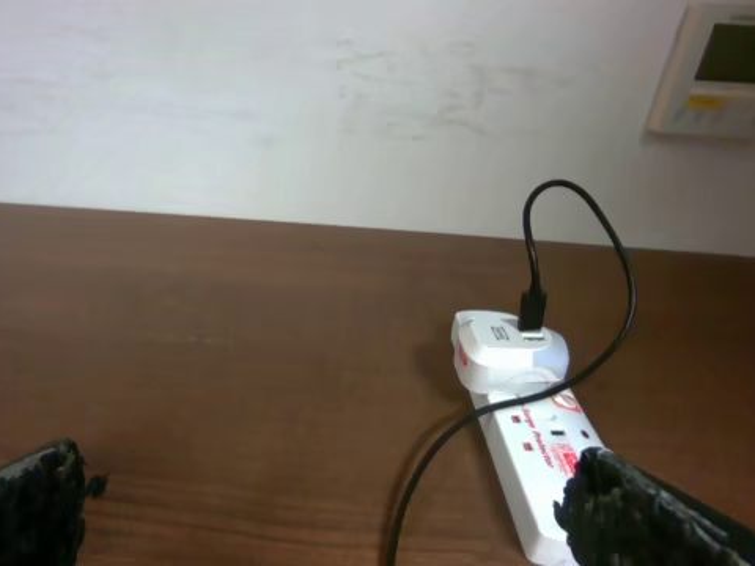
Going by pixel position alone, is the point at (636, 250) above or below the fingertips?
In the photo, the point at (636, 250) is above the fingertips.
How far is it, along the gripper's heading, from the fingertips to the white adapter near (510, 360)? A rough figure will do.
I'd say 207 millimetres.
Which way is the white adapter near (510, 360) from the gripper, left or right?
Right.
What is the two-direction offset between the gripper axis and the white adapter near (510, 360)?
Move the gripper 113 millimetres right and 112 millimetres down.
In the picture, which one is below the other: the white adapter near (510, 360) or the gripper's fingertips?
In the picture, the gripper's fingertips are below the white adapter near (510, 360).
